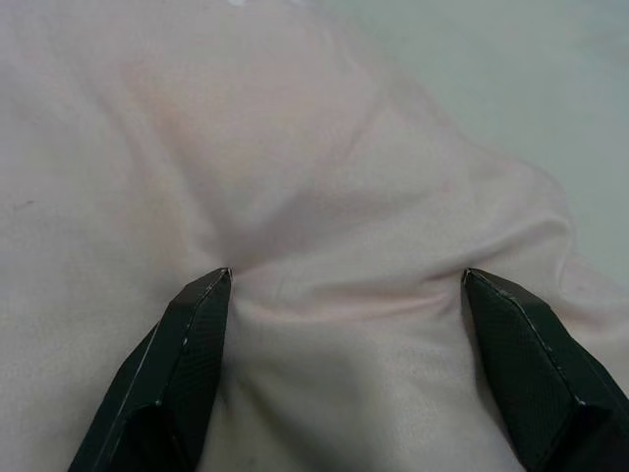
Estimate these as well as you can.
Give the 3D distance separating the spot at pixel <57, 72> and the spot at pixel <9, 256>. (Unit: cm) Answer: approximately 5.9 centimetres
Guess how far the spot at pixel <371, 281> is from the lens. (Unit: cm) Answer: approximately 10.1 centimetres
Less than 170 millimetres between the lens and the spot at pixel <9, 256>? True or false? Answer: true
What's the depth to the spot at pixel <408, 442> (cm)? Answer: approximately 8.0 centimetres
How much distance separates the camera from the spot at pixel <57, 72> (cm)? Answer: approximately 11.6 centimetres
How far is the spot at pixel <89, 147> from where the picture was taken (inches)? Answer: approximately 4.1 inches
